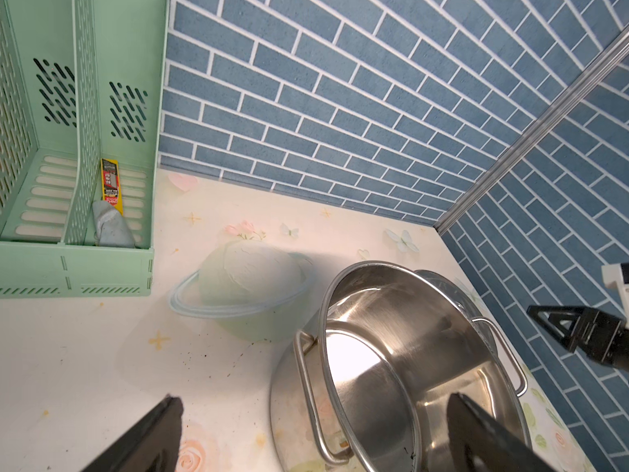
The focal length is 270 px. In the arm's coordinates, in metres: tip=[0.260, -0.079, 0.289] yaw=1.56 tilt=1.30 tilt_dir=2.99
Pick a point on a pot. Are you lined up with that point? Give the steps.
Pot: at (365, 384)
Where the gripper would land if lowered straight down: below the picture
Gap right in the picture ≈ 0.223 m
Gap up in the picture ≈ 0.130 m
Picture right, in the arm's axes = (cos(yaw), sin(yaw)) = (cos(1.56), sin(1.56)) = (0.011, 1.000)
Picture up, in the arm's axes = (-sin(yaw), cos(yaw)) = (-1.000, 0.011)
Move = gap right * picture right + gap up * picture up = 0.223 * (0.011, 1.000) + 0.130 * (-1.000, 0.011) = (-0.128, 0.224) m
Goal = tip + move = (0.260, -0.079) + (-0.128, 0.224) = (0.132, 0.145) m
Distance to move = sqrt((-0.128)^2 + 0.224^2) = 0.258 m
Lined up (within 0.02 m)? 0.258 >= 0.02, so no
